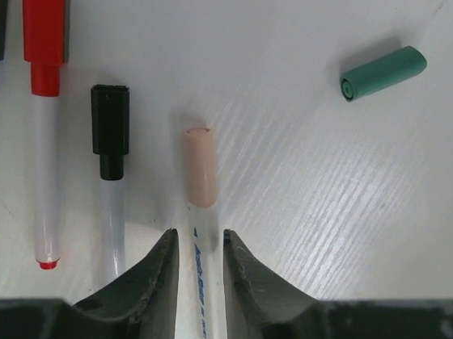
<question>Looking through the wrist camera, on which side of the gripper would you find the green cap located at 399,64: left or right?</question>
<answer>Right.</answer>
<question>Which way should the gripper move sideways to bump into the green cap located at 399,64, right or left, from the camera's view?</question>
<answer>Right.</answer>
